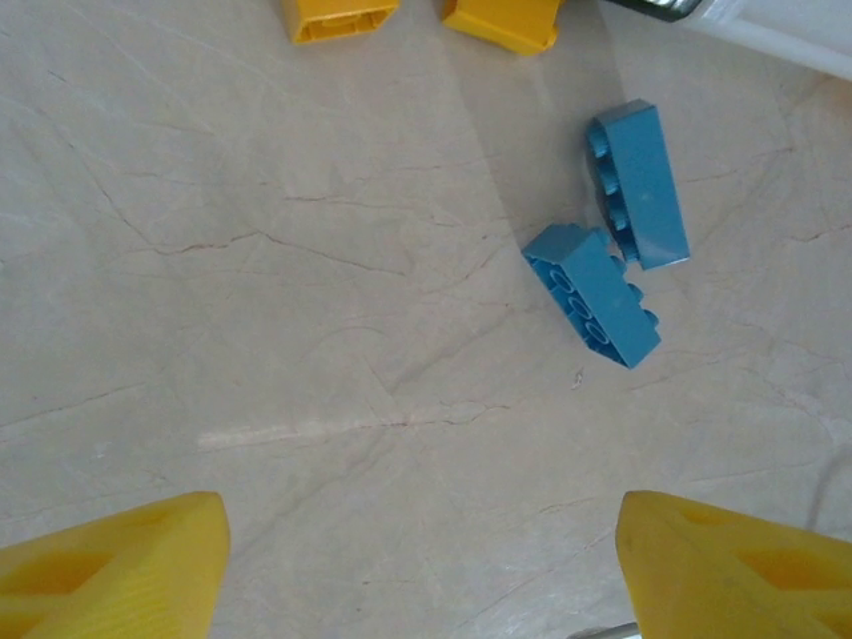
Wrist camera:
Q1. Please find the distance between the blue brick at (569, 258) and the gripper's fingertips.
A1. 13.7 centimetres

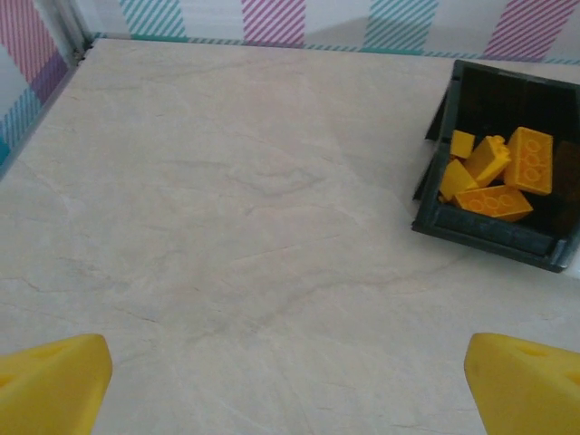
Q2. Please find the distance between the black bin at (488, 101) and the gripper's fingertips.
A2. 37.6 centimetres

